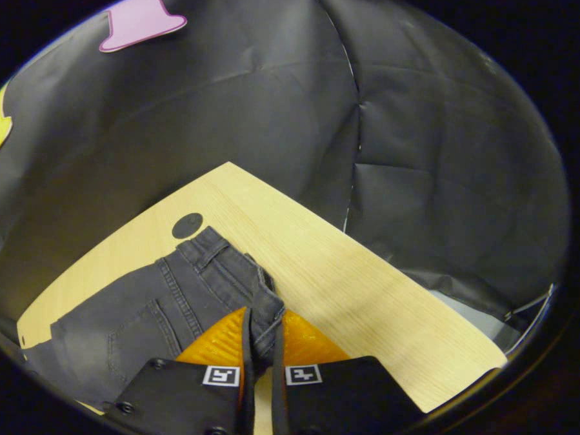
**Question:** Tell me how far into the scene the jeans at (149, 310) sits, measured from the camera. (Unit: cm) Roughly is fine. Digits only.
**Answer:** 16

**Question:** What's the depth of point (331, 165) in this frame, in cm? Roughly is fine. Digits only.
**Answer:** 56

**Question:** What depth does the camera see the waistband at (269, 310) at, in cm? Roughly is fine. Digits only.
**Answer:** 13

**Question:** How do point (223, 101) and point (147, 310) compare, which is closer to the camera?
**Answer:** point (147, 310)

**Question:** Is point (233, 193) in excess of 70 cm from the lens? Answer yes or no.
**Answer:** no

**Question:** Camera distance of point (330, 216), in cm? Roughly is fine. Digits only.
**Answer:** 70

